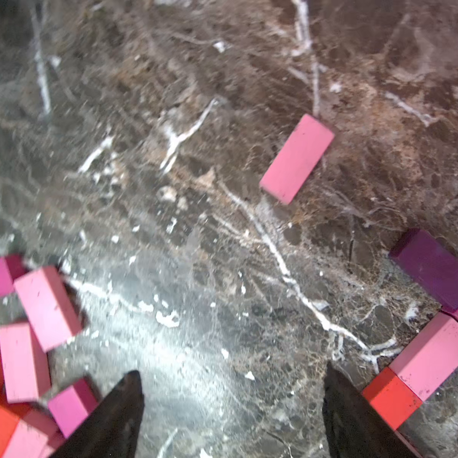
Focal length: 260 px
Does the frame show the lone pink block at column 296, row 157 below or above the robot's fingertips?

In the frame, the lone pink block at column 296, row 157 is above the robot's fingertips.

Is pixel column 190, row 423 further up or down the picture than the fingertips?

Pixel column 190, row 423 is further down in the picture.

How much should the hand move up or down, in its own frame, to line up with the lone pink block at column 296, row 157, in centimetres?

You'd move 4.8 centimetres up.

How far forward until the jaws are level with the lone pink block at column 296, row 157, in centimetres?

Estimated 14.3 centimetres.

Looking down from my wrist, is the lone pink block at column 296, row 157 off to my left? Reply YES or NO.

NO

